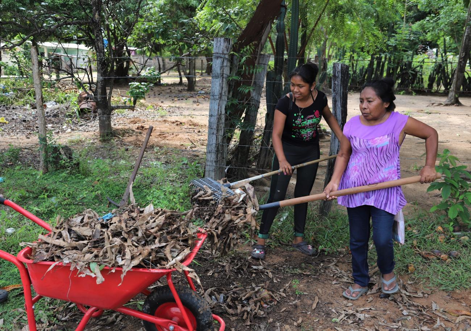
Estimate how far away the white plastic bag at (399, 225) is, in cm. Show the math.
Edges: (400, 210), (400, 244)
Physical size ≈ 27.1 cm
Size in the image = 244 − 210 = 34 px
Focal length ≈ 370 px
Depth = focal length × physical size / size in the image = 370 × 27.1 / 34 = 294.9 cm
